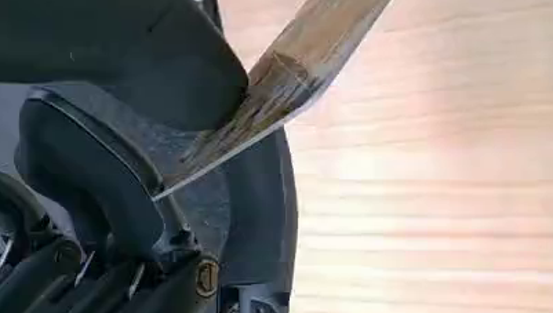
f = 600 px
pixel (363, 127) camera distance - 24.0 cm
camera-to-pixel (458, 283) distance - 23.4 cm
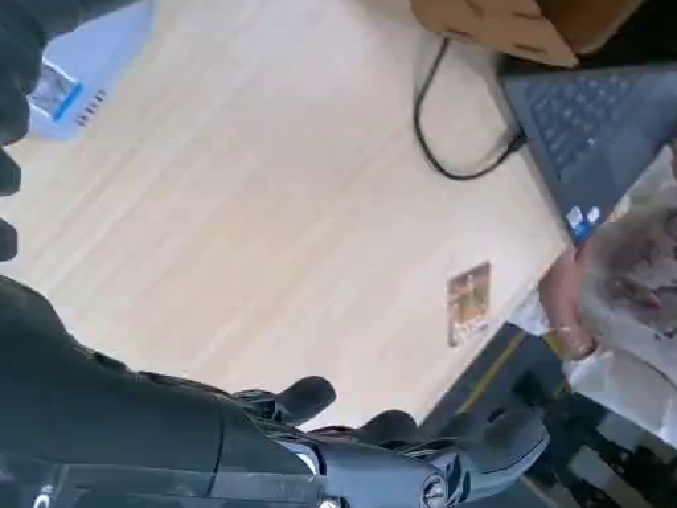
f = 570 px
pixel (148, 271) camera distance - 36.1 cm
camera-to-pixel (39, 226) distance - 31.4 cm
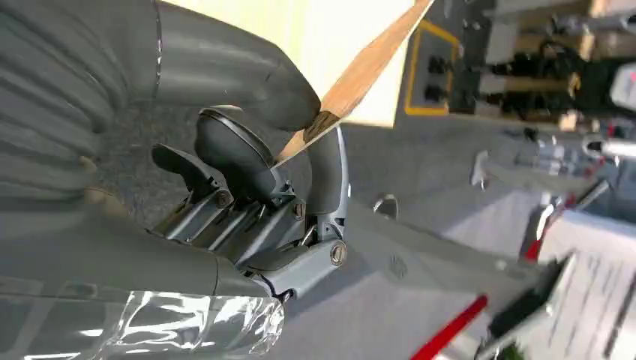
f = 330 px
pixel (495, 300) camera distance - 108.4 cm
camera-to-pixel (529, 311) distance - 92.0 cm
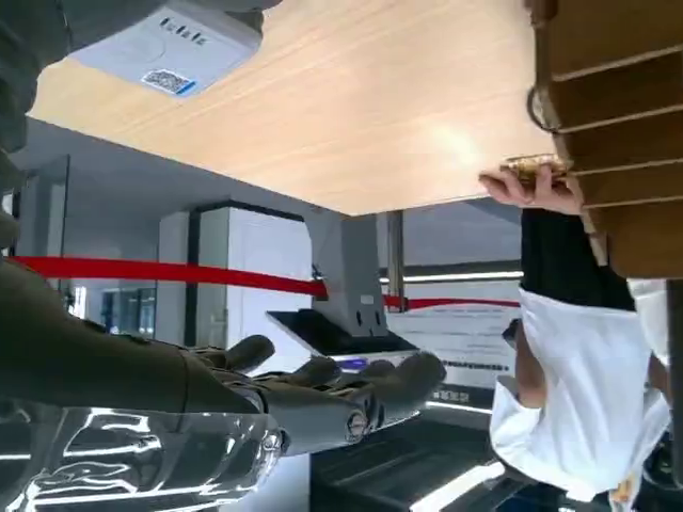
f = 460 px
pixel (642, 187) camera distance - 20.6 cm
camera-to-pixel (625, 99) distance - 17.1 cm
